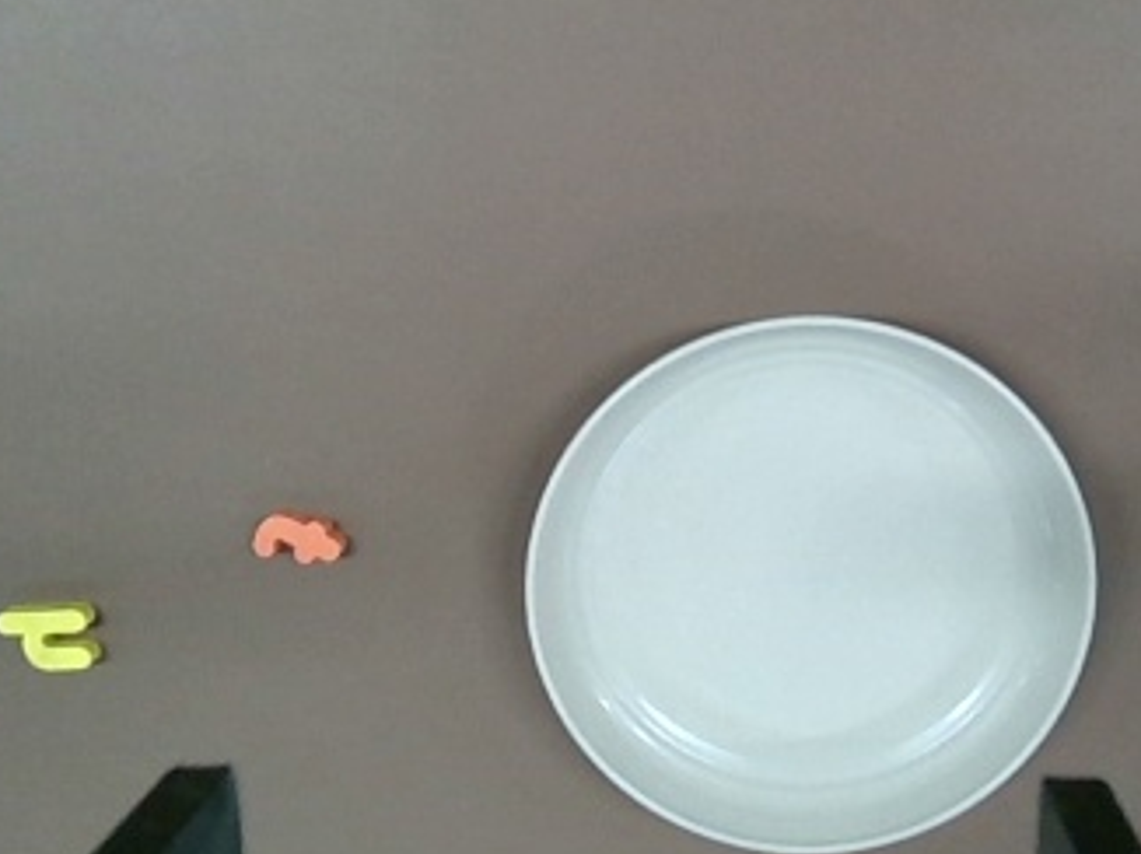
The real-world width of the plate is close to 19.8 cm.
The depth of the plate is 48.9 cm.
